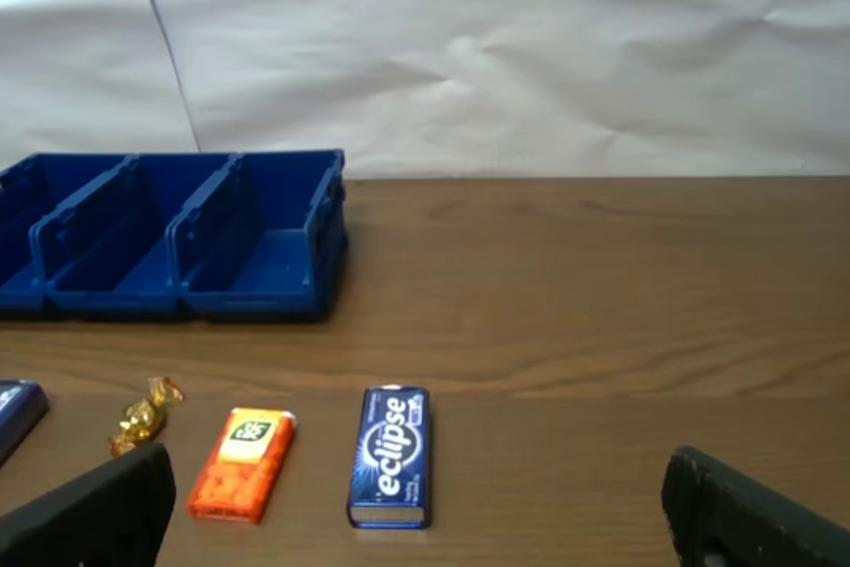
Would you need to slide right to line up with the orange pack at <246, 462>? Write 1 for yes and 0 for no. 0
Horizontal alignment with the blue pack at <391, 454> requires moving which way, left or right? left
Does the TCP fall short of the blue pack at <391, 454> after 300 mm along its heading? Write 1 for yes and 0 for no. 0
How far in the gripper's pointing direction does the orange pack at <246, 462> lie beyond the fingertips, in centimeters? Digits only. 12.4
